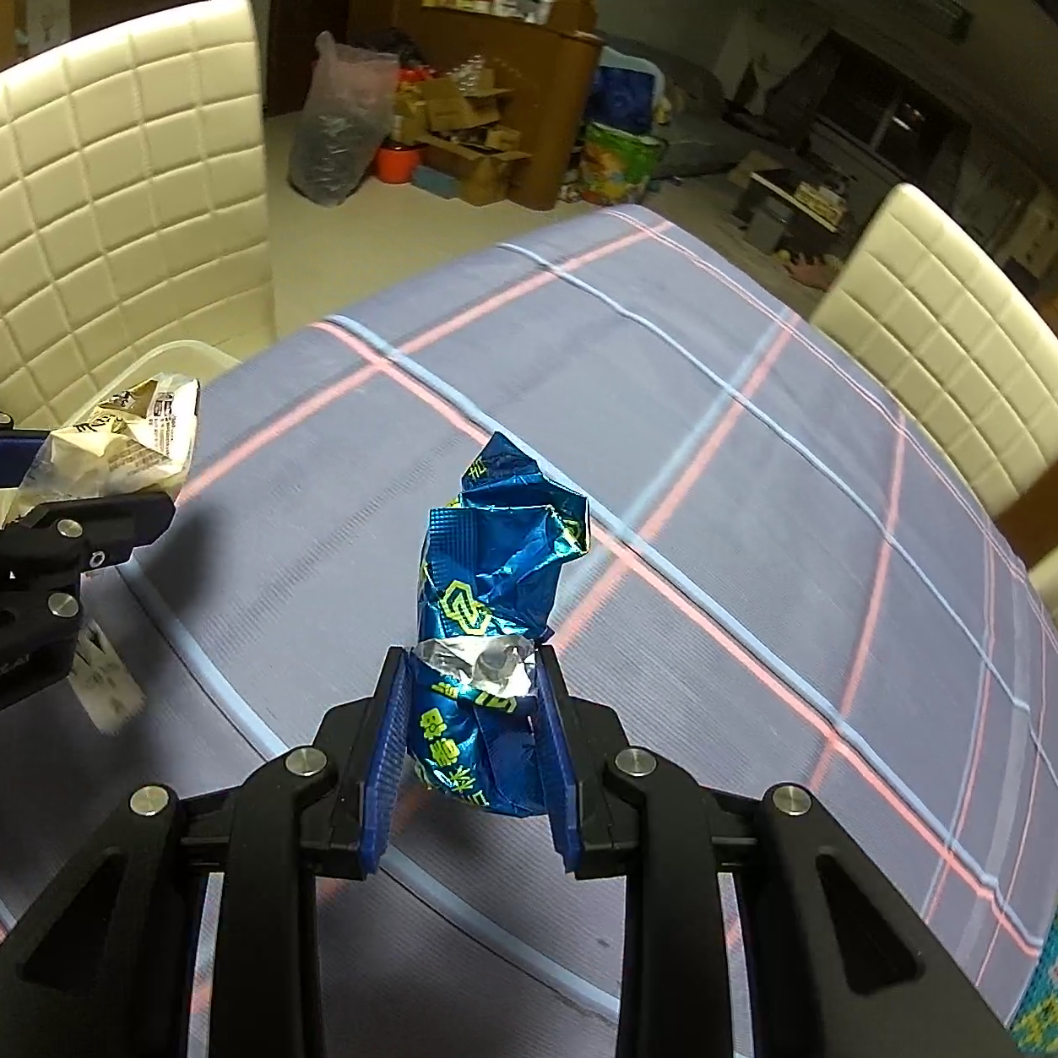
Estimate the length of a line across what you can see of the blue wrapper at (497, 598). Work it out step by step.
True size ≈ 7.7 cm
Edges: (464, 799), (522, 452)
Apparent size = √((522 − 464)² + (799 − 452)²) = 352 px
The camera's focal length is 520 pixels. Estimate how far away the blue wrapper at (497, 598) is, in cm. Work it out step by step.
Distance = focal length × true size / apparent size = 520 × 7.7 / 352 = 11.4 cm
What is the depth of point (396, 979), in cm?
13.5
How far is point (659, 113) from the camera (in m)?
1.94
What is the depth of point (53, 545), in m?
0.09
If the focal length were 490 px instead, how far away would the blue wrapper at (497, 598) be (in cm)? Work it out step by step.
Distance = focal length × true size / apparent size = 490 × 7.7 / 352 = 10.7 cm
